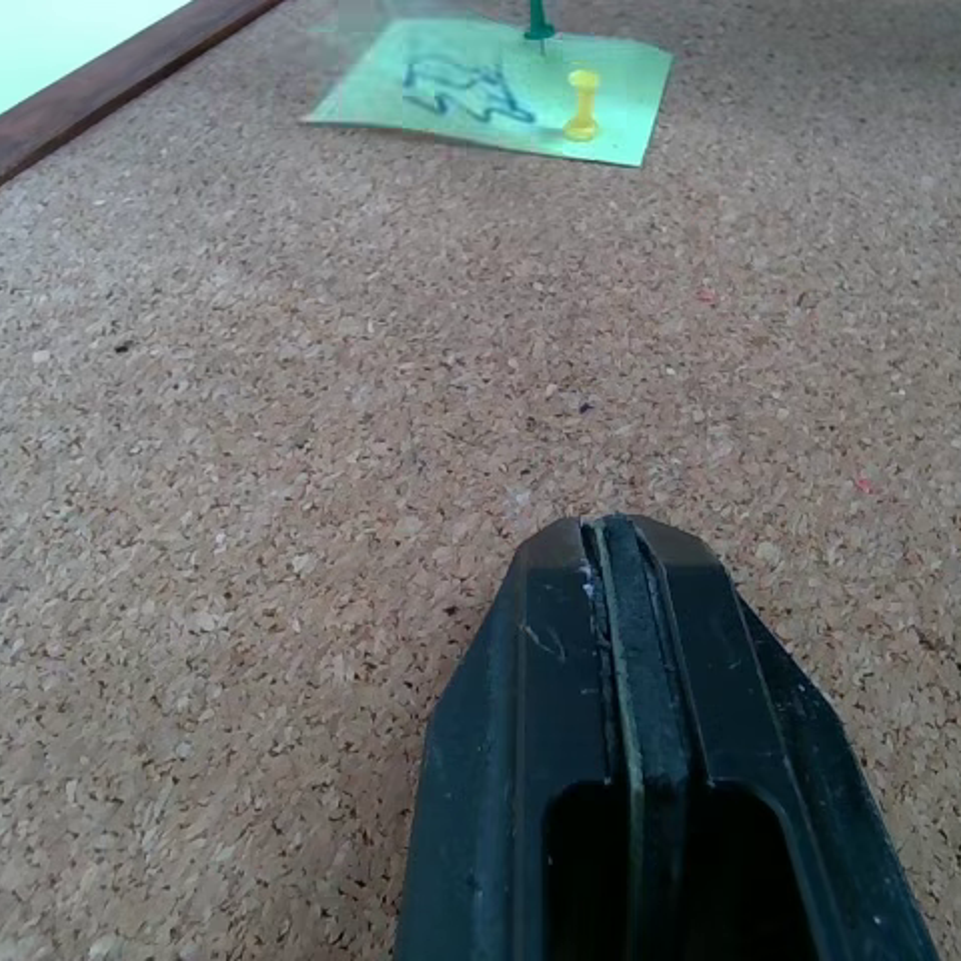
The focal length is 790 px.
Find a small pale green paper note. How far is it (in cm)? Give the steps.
Location: (447, 79)
Opposite edges: (355, 65), (658, 107)
Span in the image = √((658 - 355)² + (107 - 65)²) = 306 px
True span ≈ 7.5 cm
Depth = focal length × true span / span in the image = 790 × 7.5 / 306 = 19.4 cm
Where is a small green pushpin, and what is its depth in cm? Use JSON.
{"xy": [541, 29], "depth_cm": 19.7}
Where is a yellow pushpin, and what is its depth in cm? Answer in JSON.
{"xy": [581, 129], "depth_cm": 17.5}
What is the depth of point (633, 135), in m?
0.174
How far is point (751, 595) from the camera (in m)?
0.106
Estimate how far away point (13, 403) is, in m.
0.128
